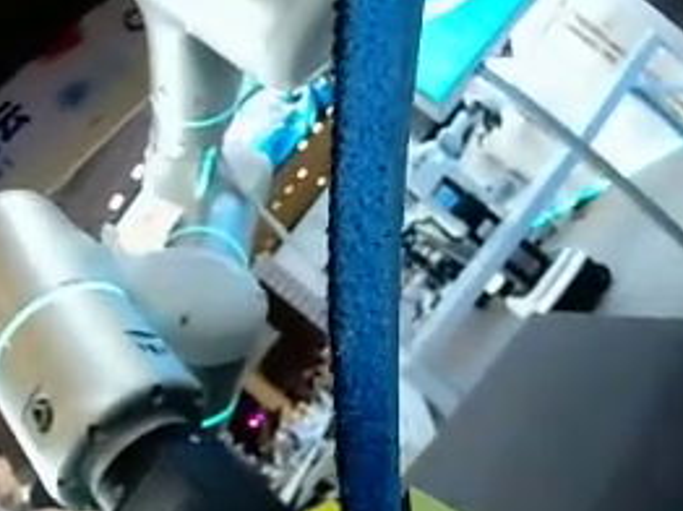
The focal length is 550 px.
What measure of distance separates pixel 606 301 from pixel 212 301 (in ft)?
9.456

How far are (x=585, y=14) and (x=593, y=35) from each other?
181 millimetres

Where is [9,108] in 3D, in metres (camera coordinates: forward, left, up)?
(5.922, 4.239, 1.892)

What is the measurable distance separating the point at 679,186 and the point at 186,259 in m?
3.245

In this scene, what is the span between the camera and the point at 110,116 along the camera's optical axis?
5.872 m

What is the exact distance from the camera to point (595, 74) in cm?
351.6

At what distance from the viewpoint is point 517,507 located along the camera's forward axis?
1.604ft

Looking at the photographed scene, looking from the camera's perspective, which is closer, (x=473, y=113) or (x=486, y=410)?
(x=486, y=410)

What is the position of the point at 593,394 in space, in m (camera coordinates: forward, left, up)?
(0.523, -0.262, -0.145)

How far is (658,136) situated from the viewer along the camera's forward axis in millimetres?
3139

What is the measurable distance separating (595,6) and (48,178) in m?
5.941

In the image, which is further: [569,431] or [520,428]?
[520,428]

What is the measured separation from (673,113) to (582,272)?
110.7 centimetres

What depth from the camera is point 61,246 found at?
28.1 centimetres

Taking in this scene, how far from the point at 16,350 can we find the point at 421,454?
0.872 metres

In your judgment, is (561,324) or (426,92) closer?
(561,324)

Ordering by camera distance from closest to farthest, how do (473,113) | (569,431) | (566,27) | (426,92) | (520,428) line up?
1. (569,431)
2. (520,428)
3. (426,92)
4. (473,113)
5. (566,27)

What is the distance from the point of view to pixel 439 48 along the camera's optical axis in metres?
1.444

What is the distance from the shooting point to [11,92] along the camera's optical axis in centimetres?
591.5

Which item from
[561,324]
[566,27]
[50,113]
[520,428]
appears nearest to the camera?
[520,428]

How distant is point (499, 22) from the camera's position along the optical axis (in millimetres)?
1403

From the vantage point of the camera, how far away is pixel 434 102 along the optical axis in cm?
146.9

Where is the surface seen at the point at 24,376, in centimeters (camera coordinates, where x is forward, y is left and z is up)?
(22.9, 15.3, -5.6)
